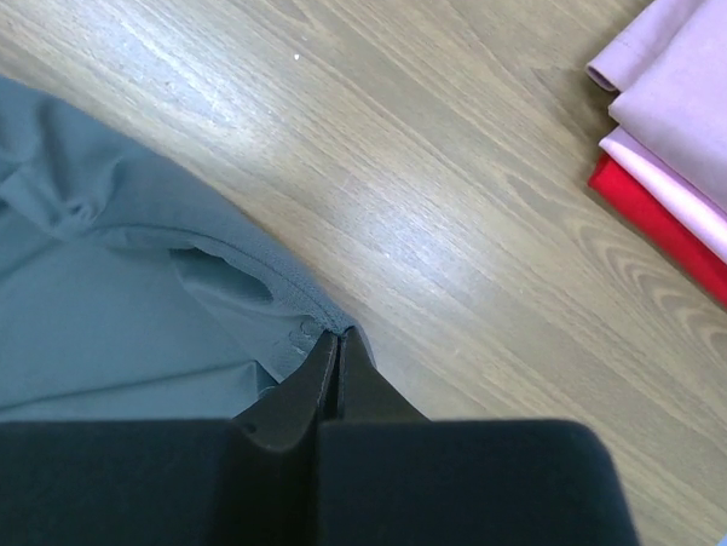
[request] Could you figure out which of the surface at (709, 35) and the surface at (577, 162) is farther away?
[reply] the surface at (577, 162)
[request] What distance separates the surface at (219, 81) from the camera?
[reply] 26.5 cm
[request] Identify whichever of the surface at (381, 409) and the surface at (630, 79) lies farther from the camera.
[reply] the surface at (630, 79)
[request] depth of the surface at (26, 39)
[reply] 25.3 cm
